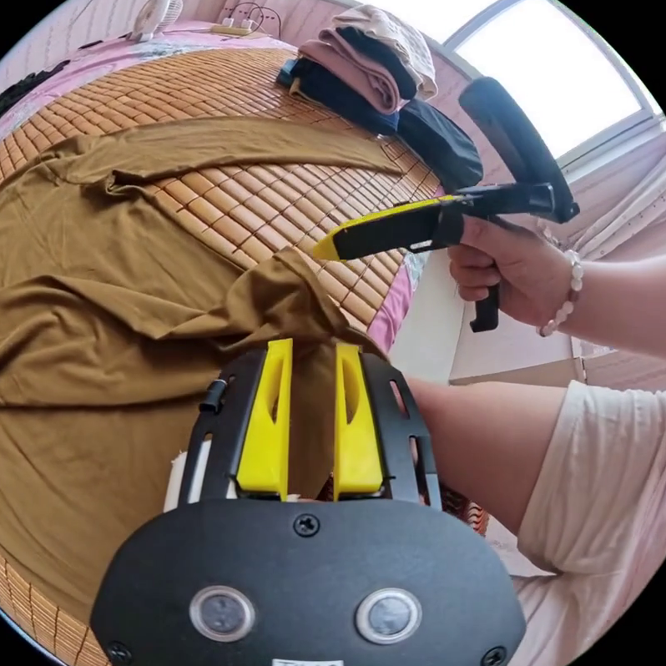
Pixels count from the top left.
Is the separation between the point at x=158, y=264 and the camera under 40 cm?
yes
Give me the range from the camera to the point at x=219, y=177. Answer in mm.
around 257 mm
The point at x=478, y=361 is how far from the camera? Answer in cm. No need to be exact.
around 128 cm
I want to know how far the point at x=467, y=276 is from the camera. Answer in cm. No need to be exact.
around 19 cm
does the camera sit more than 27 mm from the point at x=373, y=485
yes
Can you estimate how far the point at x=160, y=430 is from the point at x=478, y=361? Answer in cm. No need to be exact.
around 153 cm
